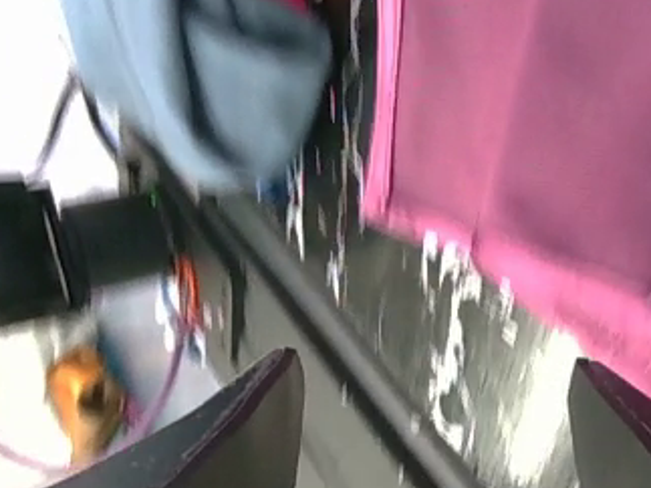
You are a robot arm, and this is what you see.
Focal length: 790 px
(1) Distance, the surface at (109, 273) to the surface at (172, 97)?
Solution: roughly 20.8 cm
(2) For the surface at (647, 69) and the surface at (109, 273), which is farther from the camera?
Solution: The farther one is the surface at (109, 273).
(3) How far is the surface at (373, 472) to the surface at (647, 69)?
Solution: That's roughly 23.3 cm.
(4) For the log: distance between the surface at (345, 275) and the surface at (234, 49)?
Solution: The distance is about 10.2 cm.
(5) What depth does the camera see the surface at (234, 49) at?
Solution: Its depth is about 29.2 cm.
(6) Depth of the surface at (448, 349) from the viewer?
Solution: About 27.6 cm from the camera.
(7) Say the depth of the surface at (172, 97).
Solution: 30.5 cm, roughly.
